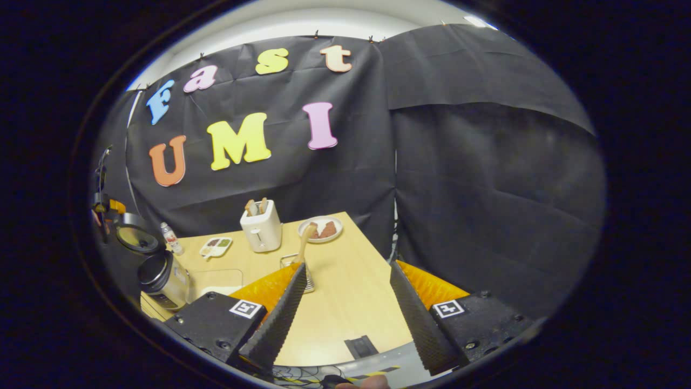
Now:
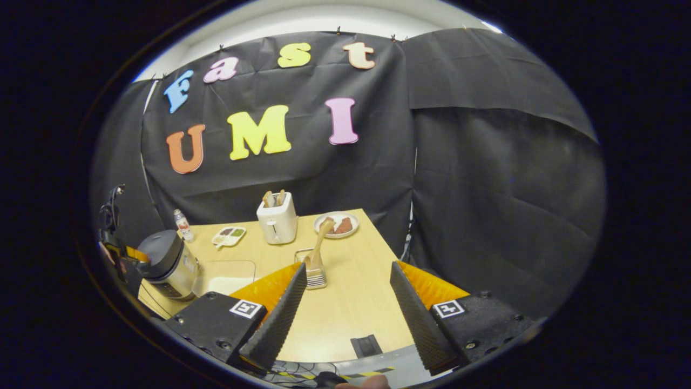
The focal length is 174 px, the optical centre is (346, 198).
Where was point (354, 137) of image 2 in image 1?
[333, 141]
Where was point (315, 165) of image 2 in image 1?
[295, 171]
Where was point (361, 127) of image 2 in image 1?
[340, 130]
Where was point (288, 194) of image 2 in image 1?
[270, 202]
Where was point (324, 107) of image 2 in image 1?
[301, 113]
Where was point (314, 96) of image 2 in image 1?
[292, 102]
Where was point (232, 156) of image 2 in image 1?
[213, 167]
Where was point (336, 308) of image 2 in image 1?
[327, 312]
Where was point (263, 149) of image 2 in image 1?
[244, 158]
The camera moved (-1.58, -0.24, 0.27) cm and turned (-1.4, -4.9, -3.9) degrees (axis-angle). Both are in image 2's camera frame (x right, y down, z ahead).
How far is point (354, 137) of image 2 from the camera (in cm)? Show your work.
In image 1: (333, 141)
Lens distortion: too large to triangulate
Estimated depth ≈ 92.4 cm
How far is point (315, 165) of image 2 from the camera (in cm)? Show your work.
In image 1: (295, 171)
Lens distortion: small
Without the rotation = (295, 171) rotated by (1.4, 4.9, 3.9) degrees = (313, 164)
Shift in x = 313 − 315 = -2 px, too small to triangulate
Estimated depth ≈ 92.9 cm
